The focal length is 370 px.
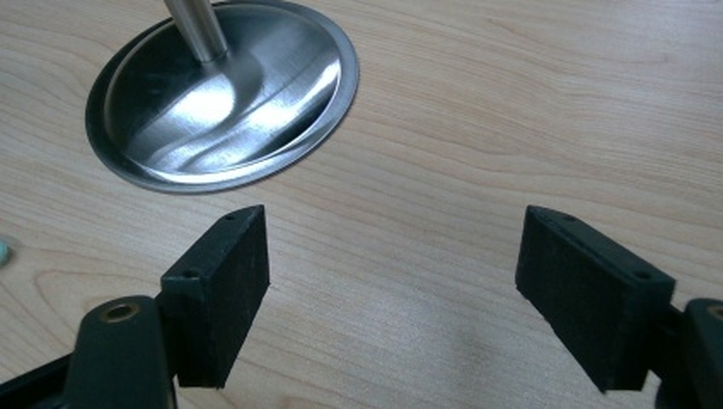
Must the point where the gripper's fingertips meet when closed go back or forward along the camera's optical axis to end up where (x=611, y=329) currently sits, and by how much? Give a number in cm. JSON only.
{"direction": "back", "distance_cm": 4.6}

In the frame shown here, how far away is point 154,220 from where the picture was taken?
16.3 centimetres

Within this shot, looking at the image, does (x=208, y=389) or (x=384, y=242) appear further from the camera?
(x=384, y=242)

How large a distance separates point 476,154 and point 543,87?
0.058 metres

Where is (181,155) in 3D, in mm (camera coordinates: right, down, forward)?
(-85, -23, 175)

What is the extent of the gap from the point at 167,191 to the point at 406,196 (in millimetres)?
109

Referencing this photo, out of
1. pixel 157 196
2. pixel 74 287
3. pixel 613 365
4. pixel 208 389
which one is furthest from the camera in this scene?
pixel 157 196

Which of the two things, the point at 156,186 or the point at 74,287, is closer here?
the point at 74,287

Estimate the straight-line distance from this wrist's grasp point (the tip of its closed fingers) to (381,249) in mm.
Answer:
40

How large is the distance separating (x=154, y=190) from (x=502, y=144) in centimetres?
16.4

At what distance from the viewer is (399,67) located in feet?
0.668

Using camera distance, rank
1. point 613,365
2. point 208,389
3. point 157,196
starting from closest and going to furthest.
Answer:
point 613,365 → point 208,389 → point 157,196

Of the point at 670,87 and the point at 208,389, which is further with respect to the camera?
the point at 670,87

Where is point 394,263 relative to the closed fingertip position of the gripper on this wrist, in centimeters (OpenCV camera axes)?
(0.5, 1.7, 3.5)

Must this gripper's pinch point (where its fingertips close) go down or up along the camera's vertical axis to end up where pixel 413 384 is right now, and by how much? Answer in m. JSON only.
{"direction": "down", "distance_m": 0.055}

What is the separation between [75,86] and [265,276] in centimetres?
19.6

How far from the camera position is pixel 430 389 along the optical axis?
0.408 ft

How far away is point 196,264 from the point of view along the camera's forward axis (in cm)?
6.9

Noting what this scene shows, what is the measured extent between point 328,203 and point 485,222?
0.220 feet

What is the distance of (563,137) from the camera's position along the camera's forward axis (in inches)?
6.87

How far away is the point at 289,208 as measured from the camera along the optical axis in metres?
0.162

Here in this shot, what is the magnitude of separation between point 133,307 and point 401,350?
0.092m

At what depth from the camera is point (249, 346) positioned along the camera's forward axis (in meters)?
0.134

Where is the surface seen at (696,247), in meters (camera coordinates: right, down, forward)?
(0.132, 0.017, 0.144)

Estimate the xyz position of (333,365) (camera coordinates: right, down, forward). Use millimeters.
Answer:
(-10, 57, 130)

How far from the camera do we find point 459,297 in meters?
0.139

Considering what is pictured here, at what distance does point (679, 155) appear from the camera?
166 millimetres
